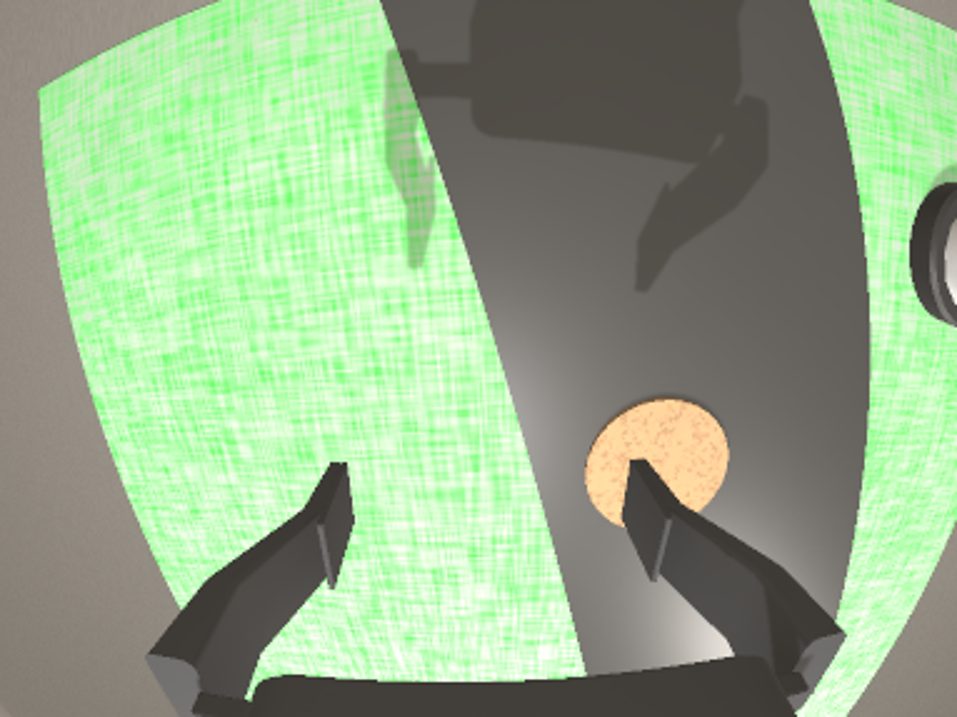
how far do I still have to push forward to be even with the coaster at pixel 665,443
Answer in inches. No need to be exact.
Approximately 4 inches.
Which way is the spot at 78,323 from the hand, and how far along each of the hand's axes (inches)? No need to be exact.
Left 11 inches, up 2 inches, forward 5 inches.
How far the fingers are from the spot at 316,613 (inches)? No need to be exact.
Approximately 10 inches.
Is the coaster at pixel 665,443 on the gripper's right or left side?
Right.
